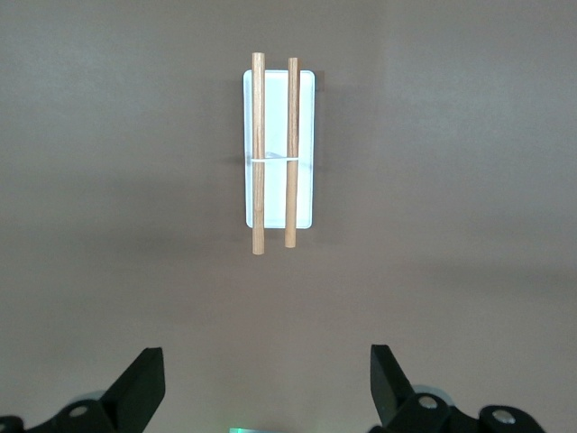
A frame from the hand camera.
Question for the scene: gripper goes 50 centimetres ahead in its facing direction — is the rack located at <275, 117> still beyond it? Yes or no? Answer: no
Up or down in the image to point at the rack located at <275, 117>? Answer: Up, in its own frame.
